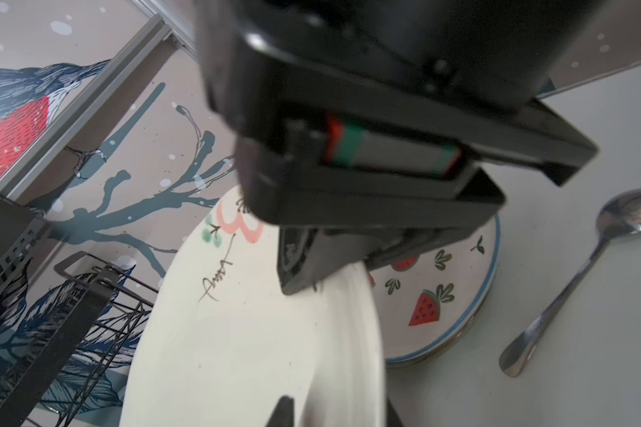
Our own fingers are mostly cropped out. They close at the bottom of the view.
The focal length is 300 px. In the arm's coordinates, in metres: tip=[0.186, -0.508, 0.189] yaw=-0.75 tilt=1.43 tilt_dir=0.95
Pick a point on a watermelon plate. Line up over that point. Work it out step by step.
Watermelon plate: pixel (427, 292)
Going straight down, the gripper lands at: (327, 409)
Error right in the image: about -0.014 m (as if seen from straight overhead; perspective puts the point's pixel right of the landing spot)
Error up in the image: about 0.155 m
Image right, in the arm's axes = (cos(yaw), sin(yaw)) = (cos(-0.75), sin(-0.75)) = (0.732, -0.682)
Image up, in the arm's axes = (-sin(yaw), cos(yaw)) = (0.682, 0.732)
Move = error right * image right + error up * image up = -0.014 * (0.732, -0.682) + 0.155 * (0.682, 0.732) = (0.095, 0.123) m
Goal = tip + move = (0.186, -0.508) + (0.095, 0.123) = (0.281, -0.385) m
Length of the move = sqrt(0.095^2 + 0.123^2) = 0.155 m
Lined up before the move (within 0.02 m)? 0.155 >= 0.02, so no
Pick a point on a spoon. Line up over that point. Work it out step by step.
Spoon: pixel (635, 213)
Going straight down, the gripper lands at: (327, 409)
Error right in the image: about 0.146 m
Error up in the image: about 0.137 m
Image right, in the arm's axes = (cos(yaw), sin(yaw)) = (cos(-0.75), sin(-0.75)) = (0.732, -0.682)
Image up, in the arm's axes = (-sin(yaw), cos(yaw)) = (0.682, 0.732)
Move = error right * image right + error up * image up = 0.146 * (0.732, -0.682) + 0.137 * (0.682, 0.732) = (0.200, 0.001) m
Goal = tip + move = (0.186, -0.508) + (0.200, 0.001) = (0.386, -0.507) m
Length of the move = sqrt(0.200^2 + 0.001^2) = 0.200 m
Lined up before the move (within 0.02 m)? 0.200 >= 0.02, so no
